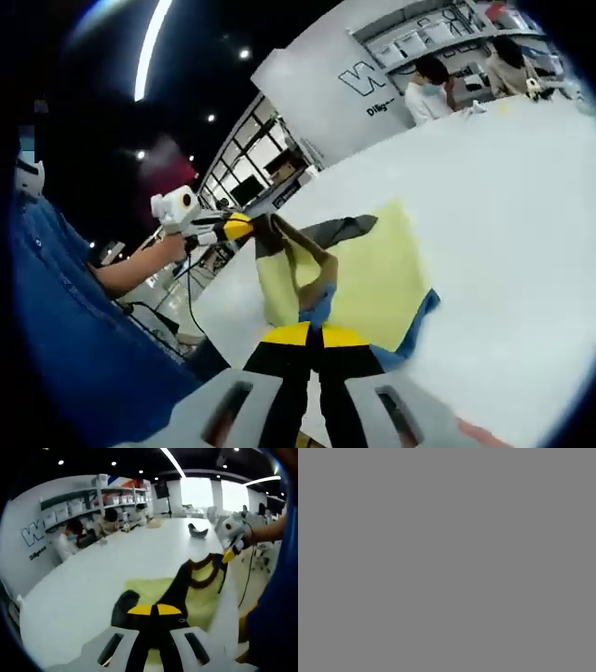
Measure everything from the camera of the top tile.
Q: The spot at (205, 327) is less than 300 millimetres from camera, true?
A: No
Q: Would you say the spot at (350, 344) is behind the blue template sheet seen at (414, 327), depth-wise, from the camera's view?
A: No
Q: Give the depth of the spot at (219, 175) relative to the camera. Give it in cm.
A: 519
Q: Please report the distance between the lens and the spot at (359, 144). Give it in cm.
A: 261
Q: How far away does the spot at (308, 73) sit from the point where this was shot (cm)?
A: 212
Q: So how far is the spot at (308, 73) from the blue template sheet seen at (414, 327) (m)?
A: 3.07
